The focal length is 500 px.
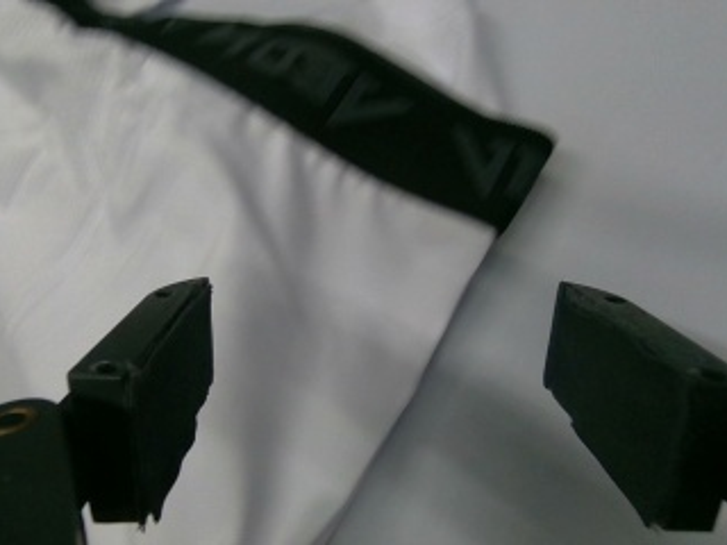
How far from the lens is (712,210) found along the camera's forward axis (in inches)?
5.56

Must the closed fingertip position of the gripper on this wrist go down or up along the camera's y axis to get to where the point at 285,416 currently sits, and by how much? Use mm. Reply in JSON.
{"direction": "down", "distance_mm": 37}

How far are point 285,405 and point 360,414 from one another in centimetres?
2.4

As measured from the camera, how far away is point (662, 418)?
70 millimetres

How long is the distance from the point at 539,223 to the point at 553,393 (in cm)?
7.0

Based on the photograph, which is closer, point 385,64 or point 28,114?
point 385,64

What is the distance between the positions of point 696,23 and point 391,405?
0.156 meters

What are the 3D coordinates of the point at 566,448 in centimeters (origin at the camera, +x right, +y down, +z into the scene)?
(5.1, 4.4, 12.7)

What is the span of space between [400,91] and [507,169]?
51mm

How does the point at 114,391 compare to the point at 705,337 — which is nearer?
the point at 114,391

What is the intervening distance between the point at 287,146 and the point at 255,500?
0.404ft

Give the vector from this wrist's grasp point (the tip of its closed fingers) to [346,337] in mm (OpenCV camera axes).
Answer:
(-7, 13, 40)

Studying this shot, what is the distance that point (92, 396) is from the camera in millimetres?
61

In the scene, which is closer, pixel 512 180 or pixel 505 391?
pixel 505 391

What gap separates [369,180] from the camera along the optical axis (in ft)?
0.569

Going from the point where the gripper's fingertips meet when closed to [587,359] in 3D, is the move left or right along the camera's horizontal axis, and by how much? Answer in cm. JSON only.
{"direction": "right", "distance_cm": 3.7}

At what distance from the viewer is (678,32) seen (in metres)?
0.166

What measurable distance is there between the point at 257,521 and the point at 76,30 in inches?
10.41

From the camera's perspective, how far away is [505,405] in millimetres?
134

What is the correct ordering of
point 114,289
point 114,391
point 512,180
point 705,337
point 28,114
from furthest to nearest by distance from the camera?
point 28,114, point 114,289, point 512,180, point 705,337, point 114,391

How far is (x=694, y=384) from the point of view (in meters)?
0.066

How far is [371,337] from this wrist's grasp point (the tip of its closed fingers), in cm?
4.0

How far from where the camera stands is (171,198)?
192 millimetres

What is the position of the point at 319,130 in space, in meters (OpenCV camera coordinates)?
(-0.017, -0.054, 0.186)

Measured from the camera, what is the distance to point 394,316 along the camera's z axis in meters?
0.151

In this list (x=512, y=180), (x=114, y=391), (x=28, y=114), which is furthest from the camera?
(x=28, y=114)

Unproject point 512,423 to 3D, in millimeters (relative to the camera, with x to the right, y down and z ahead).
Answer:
(39, 40, 132)
